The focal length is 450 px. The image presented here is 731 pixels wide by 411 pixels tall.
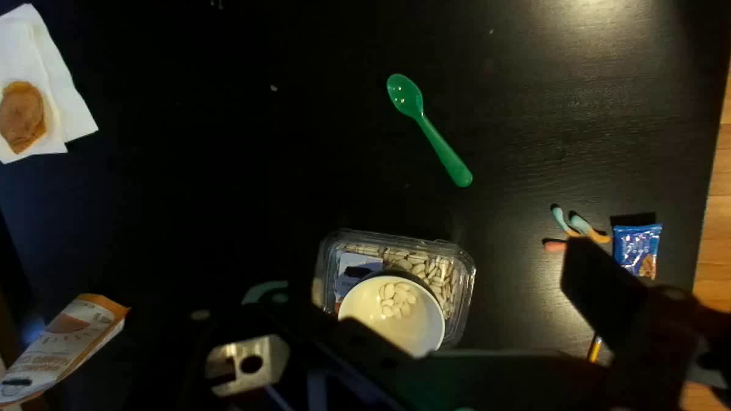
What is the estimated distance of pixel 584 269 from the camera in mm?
147

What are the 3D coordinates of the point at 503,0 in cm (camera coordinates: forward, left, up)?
(47.5, -14.6, 21.7)

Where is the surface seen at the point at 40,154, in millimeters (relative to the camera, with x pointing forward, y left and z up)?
(634, 464, 73)

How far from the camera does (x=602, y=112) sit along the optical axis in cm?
49.6

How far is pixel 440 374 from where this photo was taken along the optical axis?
0.269 ft

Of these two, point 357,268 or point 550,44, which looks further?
point 357,268

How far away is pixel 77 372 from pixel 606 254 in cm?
89.3

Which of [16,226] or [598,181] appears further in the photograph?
[16,226]

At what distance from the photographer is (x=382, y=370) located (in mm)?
84

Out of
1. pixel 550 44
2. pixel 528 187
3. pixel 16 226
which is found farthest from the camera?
pixel 16 226

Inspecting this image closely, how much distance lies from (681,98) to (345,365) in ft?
1.767

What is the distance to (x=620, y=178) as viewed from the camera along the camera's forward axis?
1.690 feet

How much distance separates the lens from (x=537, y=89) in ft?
1.636

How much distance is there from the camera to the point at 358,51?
0.517 metres

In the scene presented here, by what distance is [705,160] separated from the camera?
0.495 m

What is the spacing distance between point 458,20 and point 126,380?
0.759 m

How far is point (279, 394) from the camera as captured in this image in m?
0.113

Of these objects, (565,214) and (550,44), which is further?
(565,214)

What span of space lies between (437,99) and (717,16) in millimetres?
283

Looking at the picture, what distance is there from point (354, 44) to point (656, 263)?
1.440 feet

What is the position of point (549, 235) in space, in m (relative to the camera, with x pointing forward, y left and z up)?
(0.552, -0.225, -0.037)

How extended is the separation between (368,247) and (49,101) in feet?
1.562

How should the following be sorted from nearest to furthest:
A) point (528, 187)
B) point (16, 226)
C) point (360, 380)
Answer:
point (360, 380) < point (528, 187) < point (16, 226)
